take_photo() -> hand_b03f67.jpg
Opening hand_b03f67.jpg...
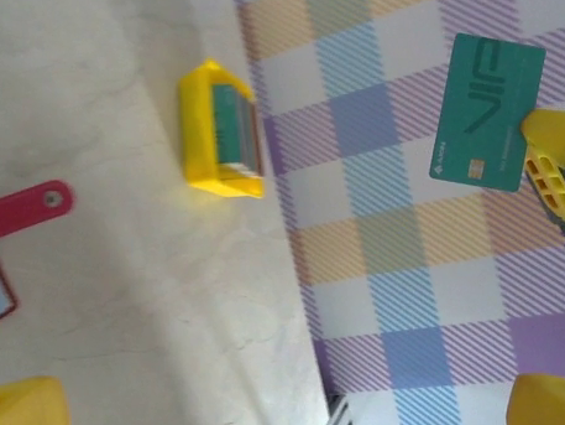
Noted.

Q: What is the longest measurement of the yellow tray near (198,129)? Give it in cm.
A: 13.9
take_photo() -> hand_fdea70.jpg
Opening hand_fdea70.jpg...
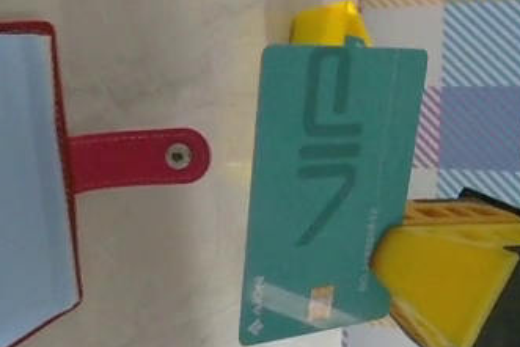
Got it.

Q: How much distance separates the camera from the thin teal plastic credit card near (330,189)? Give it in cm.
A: 17.3
